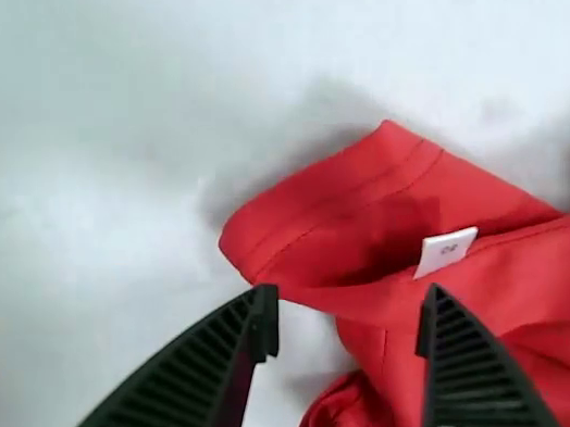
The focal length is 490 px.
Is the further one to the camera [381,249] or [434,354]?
[381,249]

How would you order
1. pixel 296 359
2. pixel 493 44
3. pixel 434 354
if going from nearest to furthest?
1. pixel 434 354
2. pixel 493 44
3. pixel 296 359

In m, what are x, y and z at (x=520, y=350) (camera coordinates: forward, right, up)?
(0.171, 0.084, -0.049)

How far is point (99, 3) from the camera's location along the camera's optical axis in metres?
0.138

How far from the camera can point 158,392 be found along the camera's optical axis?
0.296ft

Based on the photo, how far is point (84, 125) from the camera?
15.0cm

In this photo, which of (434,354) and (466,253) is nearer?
(434,354)

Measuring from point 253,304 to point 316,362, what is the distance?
71 mm

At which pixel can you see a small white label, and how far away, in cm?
(445,251), 14.9 cm

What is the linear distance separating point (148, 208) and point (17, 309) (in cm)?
6.2

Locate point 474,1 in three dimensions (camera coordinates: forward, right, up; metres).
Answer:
(0.135, 0.052, 0.058)

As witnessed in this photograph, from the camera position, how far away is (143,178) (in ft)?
0.510

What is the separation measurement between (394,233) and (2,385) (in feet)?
0.511

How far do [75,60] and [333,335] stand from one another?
0.397ft

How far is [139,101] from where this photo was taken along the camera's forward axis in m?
0.147

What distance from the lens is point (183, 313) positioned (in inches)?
6.83

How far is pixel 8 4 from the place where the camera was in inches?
5.45

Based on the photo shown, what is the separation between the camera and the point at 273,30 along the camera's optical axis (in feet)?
0.457
